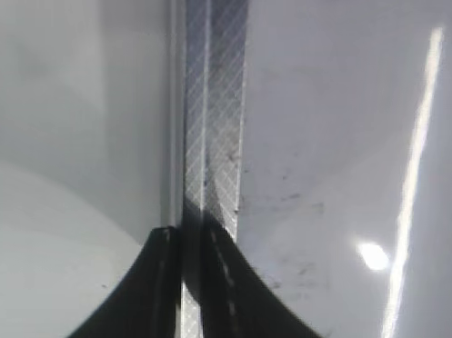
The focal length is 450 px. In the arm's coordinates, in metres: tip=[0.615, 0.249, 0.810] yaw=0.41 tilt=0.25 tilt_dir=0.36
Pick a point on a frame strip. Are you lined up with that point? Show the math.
Frame strip: at (213, 76)
Where the gripper would land: (189, 260)
Gap right in the image ≈ 0.006 m
Gap up in the image ≈ 0.050 m
Image right, in the arm's axes = (cos(yaw), sin(yaw)) = (cos(0.41), sin(0.41)) = (0.917, 0.399)
Image up, in the arm's axes = (-sin(yaw), cos(yaw)) = (-0.399, 0.917)
Move = gap right × image right + gap up × image up = 0.006 × (0.917, 0.399) + 0.050 × (-0.399, 0.917) = (-0.014, 0.048) m
Goal = tip + move = (0.615, 0.249) + (-0.014, 0.048) = (0.601, 0.297) m
Distance to move = √((-0.014)² + 0.048²) = 0.050 m
Lined up (within 0.02 m)? 0.050 ≥ 0.02, so no
